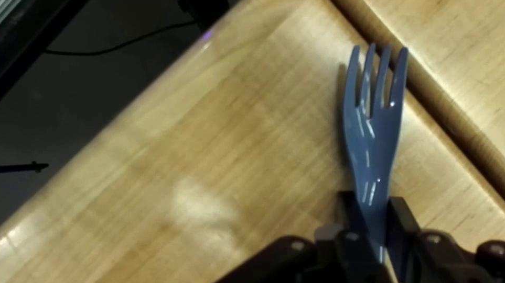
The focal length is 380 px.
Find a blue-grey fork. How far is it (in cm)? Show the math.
Location: (372, 122)
Endpoints: (347, 149), (395, 155)
Apparent size = √((395 - 347)² + (155 - 149)²) = 48 px
Real size ≈ 2.0 cm
Depth = focal length × real size / apparent size = 380 × 2.0 / 48 = 15.8 cm
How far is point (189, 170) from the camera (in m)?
0.169
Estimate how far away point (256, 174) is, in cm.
17.0
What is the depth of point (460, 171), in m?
0.175
